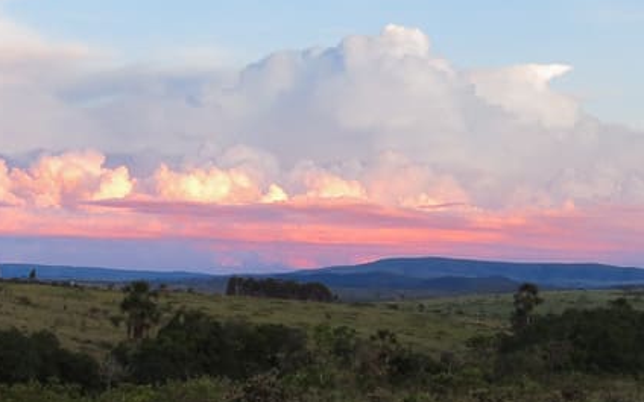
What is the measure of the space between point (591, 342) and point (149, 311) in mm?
17461

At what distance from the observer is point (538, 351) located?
37.3 m

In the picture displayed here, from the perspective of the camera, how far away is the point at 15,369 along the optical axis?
102 feet

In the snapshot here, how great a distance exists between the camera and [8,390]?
61.4 ft

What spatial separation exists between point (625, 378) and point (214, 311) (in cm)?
2807

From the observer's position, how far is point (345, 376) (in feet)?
72.4

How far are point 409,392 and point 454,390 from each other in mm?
1764

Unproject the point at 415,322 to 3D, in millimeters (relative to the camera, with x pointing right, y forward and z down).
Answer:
(5526, 67325, 7360)

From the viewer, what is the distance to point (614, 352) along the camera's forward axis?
40753 mm

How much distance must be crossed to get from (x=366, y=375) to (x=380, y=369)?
59 centimetres

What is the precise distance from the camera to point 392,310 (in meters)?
77.2

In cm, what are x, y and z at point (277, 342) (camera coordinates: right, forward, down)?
(-161, 3871, 499)

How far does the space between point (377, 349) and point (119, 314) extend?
1032 inches

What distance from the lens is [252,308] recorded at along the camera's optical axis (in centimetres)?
6446

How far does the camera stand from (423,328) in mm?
63120

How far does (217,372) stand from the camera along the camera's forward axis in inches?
1398

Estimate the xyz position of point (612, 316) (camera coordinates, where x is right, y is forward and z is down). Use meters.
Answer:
(11.45, 45.32, 4.62)
